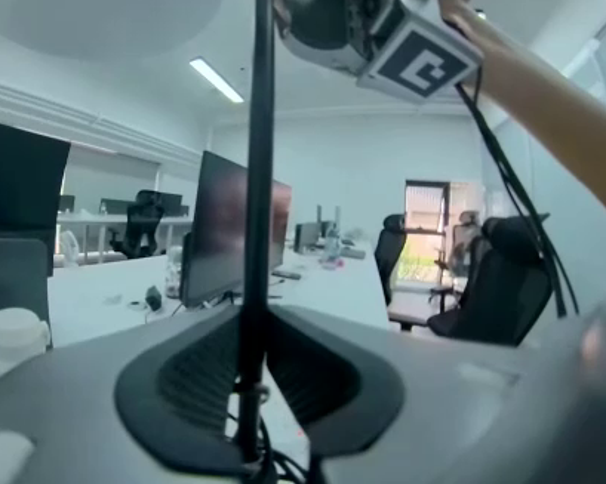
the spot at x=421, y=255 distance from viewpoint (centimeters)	378.1
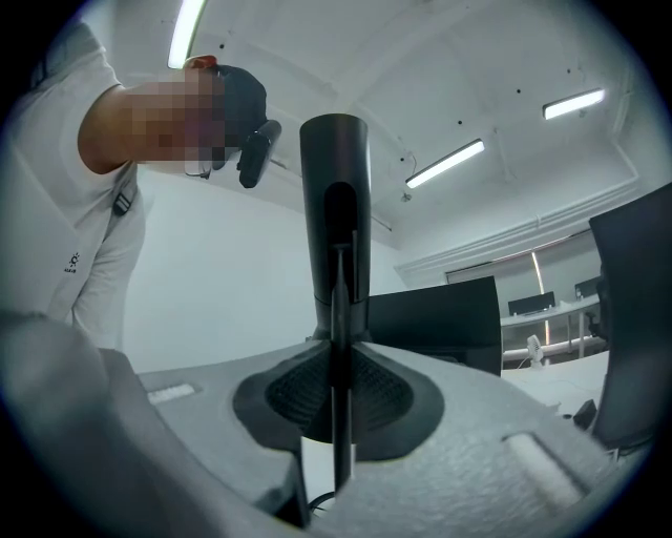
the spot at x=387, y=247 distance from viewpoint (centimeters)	354.4
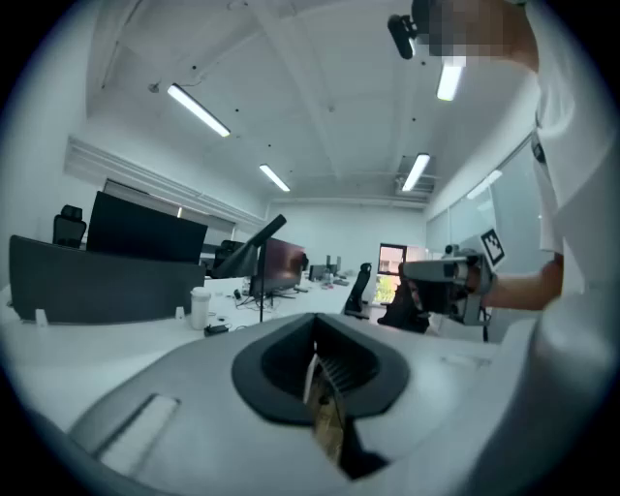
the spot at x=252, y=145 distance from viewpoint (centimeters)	292.2
